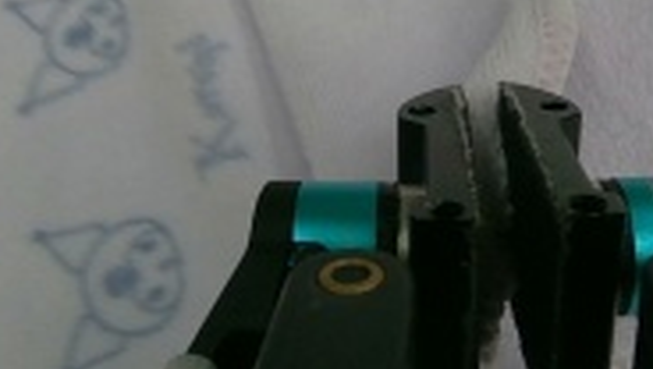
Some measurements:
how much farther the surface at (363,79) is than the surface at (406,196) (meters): 0.060
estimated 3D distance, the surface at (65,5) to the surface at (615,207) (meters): 0.127
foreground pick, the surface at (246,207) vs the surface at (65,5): surface at (246,207)
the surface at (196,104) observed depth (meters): 0.151
